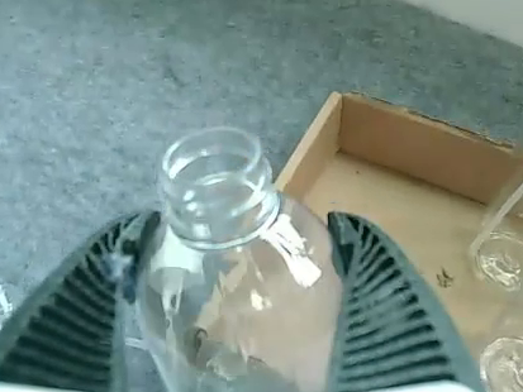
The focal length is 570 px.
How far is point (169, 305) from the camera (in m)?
0.111
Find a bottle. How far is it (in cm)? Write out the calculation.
Pixel: (239, 286)
Opposite edges: (141, 271), (336, 271)
Apparent span = 336 - 141 = 195 px
Physical span ≈ 3.8 cm
Depth = focal length * physical span / apparent span = 570 * 3.8 / 195 = 11.1 cm
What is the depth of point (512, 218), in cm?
29.7
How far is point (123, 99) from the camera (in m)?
0.348
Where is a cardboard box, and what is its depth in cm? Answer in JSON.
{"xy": [380, 162], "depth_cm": 31.8}
